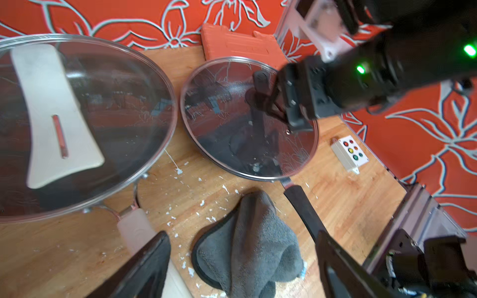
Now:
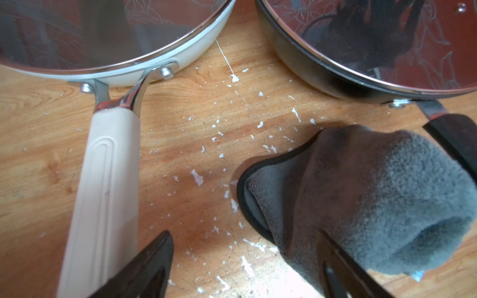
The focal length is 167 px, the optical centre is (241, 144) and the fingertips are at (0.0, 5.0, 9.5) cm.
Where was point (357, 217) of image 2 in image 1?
[254, 258]
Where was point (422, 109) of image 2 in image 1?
[281, 183]
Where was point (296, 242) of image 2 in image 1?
[233, 283]
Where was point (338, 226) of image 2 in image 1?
[249, 266]
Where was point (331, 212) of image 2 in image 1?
[246, 258]
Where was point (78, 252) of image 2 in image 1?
out of view
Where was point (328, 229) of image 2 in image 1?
[245, 269]
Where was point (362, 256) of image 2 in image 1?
[259, 278]
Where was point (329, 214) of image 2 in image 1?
[245, 260]
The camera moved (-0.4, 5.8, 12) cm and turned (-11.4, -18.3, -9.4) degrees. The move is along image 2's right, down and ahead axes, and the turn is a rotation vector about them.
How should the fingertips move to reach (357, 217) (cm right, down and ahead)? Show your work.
Match in image 1: (254, 258)
Lens distortion: small
With the camera's turn undone = (254, 258) rotated by (11.4, 18.3, 9.4) degrees = (290, 224)
Disparity in x = 290 − 357 = -67 px
Pixels from centre = 290 − 241 = 49 px
Depth = (focal length × move right − pixels from centre × move ahead) ÷ disparity = (167 × (-0.4) − 49 × 12) ÷ (-67) = (-66.8 − 588) ÷ (-67) = -654.8 ÷ (-67) = 9.8 cm
Right of the camera ≈ 6.8 cm
Down from the camera ≈ 4.0 cm
Offset = (right, down, depth) − fingertips = (6.8, 4.0, 9.8) − (0.0, 5.0, 9.5) = (6.8, -1.0, 0.3) cm
Between the fingers? no
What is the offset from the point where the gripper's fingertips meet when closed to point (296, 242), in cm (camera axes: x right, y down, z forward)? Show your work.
Match in image 1: (233, 283)
Lens distortion: small, but non-square pixels can throw off triangulation
Depth ≈ 14.6 cm
Right of the camera ≈ 4.8 cm
Down from the camera ≈ 8.1 cm
Offset = (right, down, depth) − fingertips = (4.8, 8.1, 14.6) − (0.0, 5.0, 9.5) = (4.8, 3.1, 5.1) cm
Between the fingers? no
